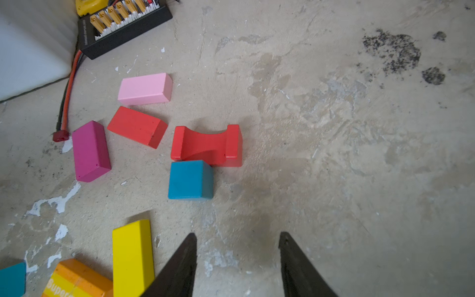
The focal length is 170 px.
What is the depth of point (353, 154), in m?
0.151
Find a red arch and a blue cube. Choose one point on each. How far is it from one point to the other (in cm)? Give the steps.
Red arch: pixel (206, 143), depth ~ 15.5 cm
Blue cube: pixel (190, 180), depth ~ 13.8 cm
Difference in the image plane ~ 3.1 cm
Depth difference = 15.5 - 13.8 = 1.7 cm
Straight-line distance = sqrt(difference in the image plane**2 + depth difference**2) = sqrt(3.1**2 + 1.7**2) = 3.5 cm
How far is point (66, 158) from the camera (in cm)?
20.4
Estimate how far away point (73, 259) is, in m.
0.160
